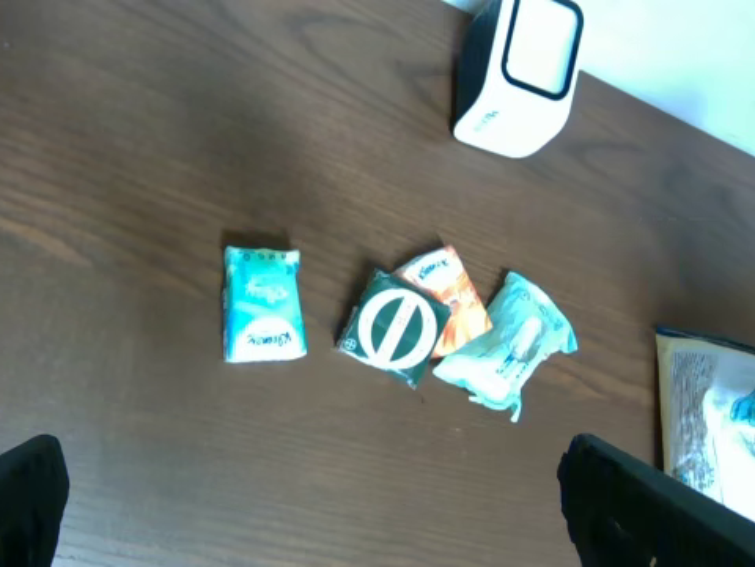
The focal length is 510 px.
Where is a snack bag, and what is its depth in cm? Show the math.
Location: (265, 328)
Edge pixels: (265, 249), (265, 359)
Size in the image = 359 - 249 = 110 px
Real size ~ 7.2 cm
Distance = focal length * real size / size in the image = 510 * 7.2 / 110 = 33.4 cm
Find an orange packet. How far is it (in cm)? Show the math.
Location: (436, 273)
Edge pixels: (424, 254), (464, 343)
Size in the image = sqrt((464 - 424)**2 + (343 - 254)**2) = 98 px
Real size ~ 7.3 cm
Distance = focal length * real size / size in the image = 510 * 7.3 / 98 = 38.0 cm
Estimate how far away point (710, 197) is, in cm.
58.0
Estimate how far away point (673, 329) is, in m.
0.503
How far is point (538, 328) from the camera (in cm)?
39.6
